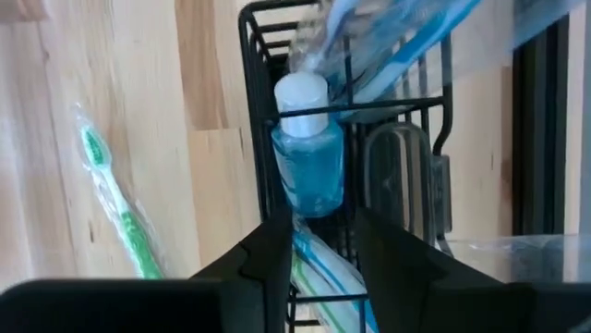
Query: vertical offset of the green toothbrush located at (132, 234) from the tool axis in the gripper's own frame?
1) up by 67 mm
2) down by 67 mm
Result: 2) down by 67 mm
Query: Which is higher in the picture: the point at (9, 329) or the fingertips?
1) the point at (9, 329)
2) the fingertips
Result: 2) the fingertips
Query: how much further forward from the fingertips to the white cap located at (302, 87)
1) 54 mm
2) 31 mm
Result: 2) 31 mm
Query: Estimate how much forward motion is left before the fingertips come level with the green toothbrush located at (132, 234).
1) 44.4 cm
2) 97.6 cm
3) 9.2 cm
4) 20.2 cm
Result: 3) 9.2 cm
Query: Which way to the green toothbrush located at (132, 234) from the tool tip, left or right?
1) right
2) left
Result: 2) left
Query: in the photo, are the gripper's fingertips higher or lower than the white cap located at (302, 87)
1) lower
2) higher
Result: 1) lower
